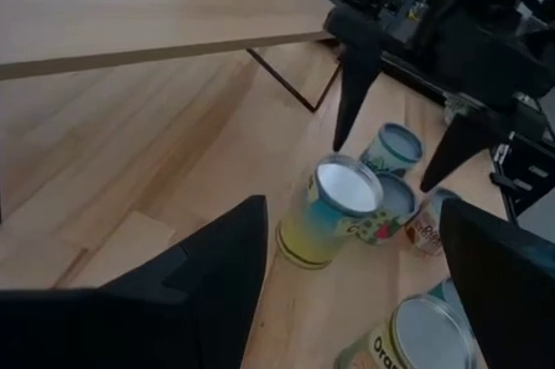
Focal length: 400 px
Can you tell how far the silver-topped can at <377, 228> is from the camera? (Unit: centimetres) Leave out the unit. 44.3
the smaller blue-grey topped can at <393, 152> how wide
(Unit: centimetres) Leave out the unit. 5.5
